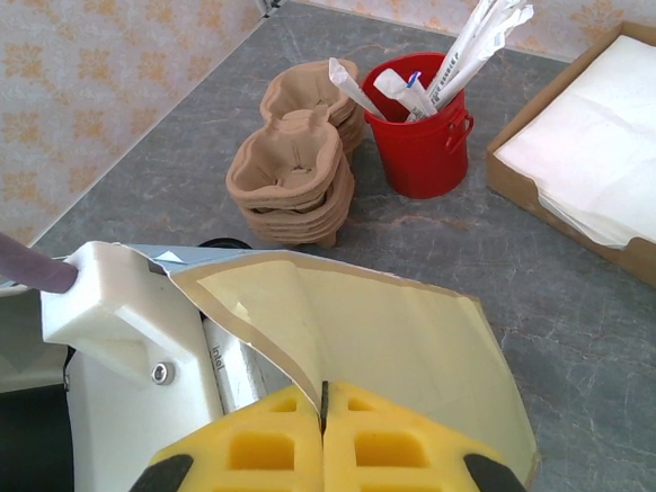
* **estimated depth of the spot at pixel column 88, row 417 (centimetres):** 12
* **camera depth of the paper bag @ column 400, row 332 (centimetres):** 15
* **the paper bag @ column 400, row 332 / the spot at pixel column 538, row 356 distance (centimetres):** 27
* **the spot at pixel column 317, row 116 depth (centimetres):** 45
* **range the spot at pixel column 219, row 181 to the spot at pixel column 104, row 114 (centimetres):** 29
* **the spot at pixel column 265, row 167 depth estimate (centimetres):** 45
